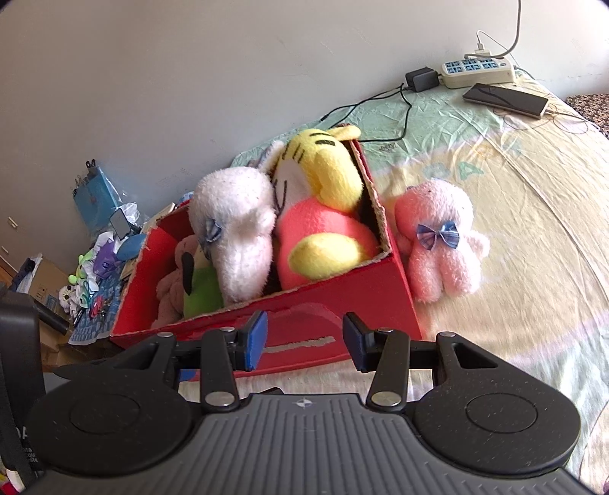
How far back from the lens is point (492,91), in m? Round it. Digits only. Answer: 0.39
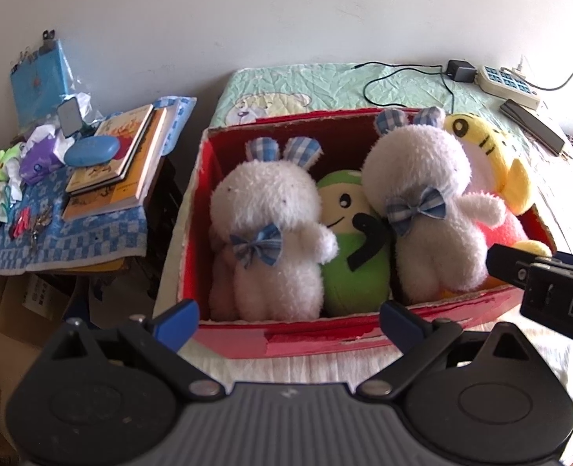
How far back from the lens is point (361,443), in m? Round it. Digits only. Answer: 0.04
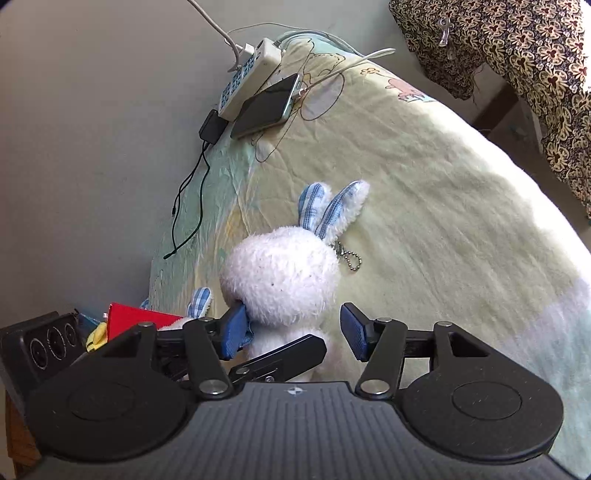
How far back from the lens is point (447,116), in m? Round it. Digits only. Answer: 0.15
